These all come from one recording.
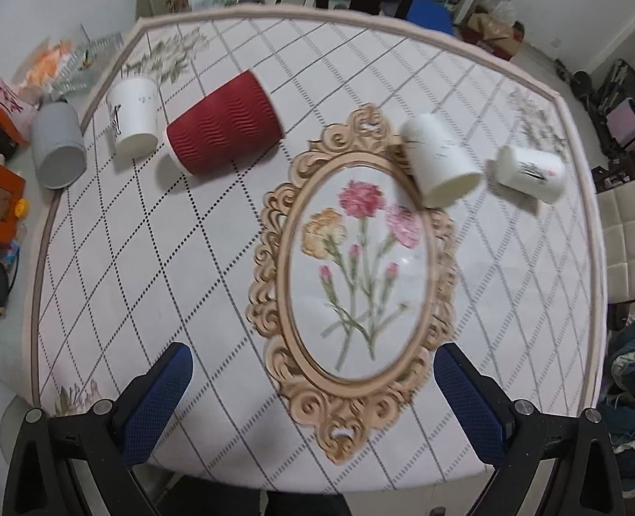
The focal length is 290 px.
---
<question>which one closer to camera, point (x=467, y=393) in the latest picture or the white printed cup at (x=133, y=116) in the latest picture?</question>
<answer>point (x=467, y=393) in the latest picture</answer>
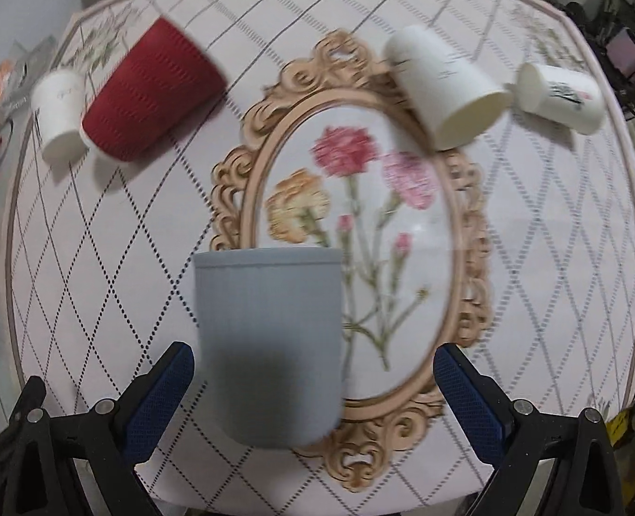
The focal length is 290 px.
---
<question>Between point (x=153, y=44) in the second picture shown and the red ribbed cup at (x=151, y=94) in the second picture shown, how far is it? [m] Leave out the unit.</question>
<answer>0.038</answer>
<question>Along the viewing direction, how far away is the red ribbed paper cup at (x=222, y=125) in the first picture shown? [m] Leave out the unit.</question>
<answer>0.237</answer>
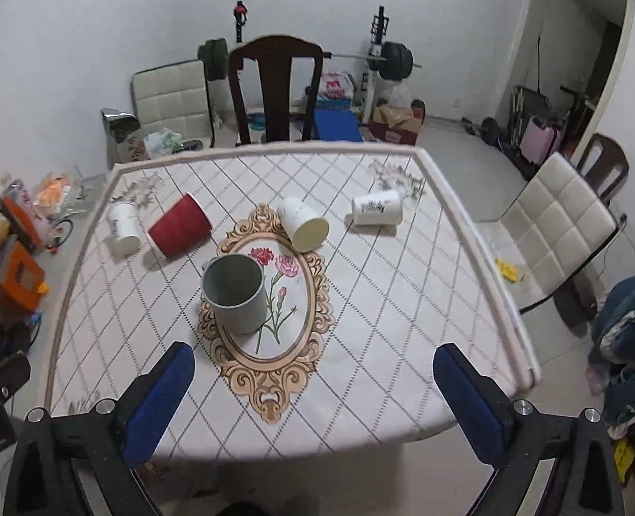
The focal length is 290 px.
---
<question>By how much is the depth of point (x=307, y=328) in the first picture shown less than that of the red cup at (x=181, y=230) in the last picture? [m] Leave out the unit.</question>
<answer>0.192</answer>
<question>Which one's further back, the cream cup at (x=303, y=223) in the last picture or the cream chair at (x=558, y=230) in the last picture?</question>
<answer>cream chair</answer>
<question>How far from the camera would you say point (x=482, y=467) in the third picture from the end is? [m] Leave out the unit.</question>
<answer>0.250</answer>
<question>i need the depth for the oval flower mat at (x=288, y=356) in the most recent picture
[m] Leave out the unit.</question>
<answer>0.402</answer>
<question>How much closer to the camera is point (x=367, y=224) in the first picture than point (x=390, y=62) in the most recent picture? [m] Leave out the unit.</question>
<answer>1.370</answer>
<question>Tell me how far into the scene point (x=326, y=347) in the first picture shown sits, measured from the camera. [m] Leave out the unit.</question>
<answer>0.269</answer>
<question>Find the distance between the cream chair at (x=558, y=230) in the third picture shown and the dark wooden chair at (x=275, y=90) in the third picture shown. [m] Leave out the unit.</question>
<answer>1.299</answer>
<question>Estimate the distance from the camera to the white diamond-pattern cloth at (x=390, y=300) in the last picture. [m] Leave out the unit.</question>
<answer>0.470</answer>
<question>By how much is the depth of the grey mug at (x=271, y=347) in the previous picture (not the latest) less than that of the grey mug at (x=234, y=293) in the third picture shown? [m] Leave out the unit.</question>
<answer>0.290</answer>
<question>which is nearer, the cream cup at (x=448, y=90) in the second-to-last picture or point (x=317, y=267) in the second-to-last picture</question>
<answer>point (x=317, y=267) in the second-to-last picture</answer>
